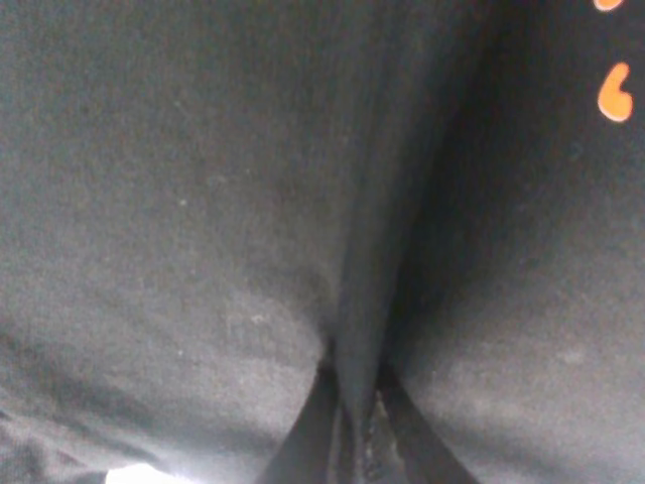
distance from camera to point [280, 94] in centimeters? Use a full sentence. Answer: The distance from the camera to point [280, 94] is 9.6 cm.
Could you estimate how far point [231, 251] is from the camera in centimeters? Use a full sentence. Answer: The distance from the camera to point [231, 251] is 11.7 cm.
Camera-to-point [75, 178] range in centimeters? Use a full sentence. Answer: Point [75, 178] has a depth from the camera of 11.1 cm.
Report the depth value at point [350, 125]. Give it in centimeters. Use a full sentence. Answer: The depth of point [350, 125] is 9.8 cm.
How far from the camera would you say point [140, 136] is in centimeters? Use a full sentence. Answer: Point [140, 136] appears at a camera distance of 10.4 cm.
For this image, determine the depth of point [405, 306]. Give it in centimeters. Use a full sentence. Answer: From where the picture was taken, point [405, 306] is about 11.4 cm away.
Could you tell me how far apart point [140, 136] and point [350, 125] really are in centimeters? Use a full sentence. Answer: Between point [140, 136] and point [350, 125], the distance is 3.6 cm.
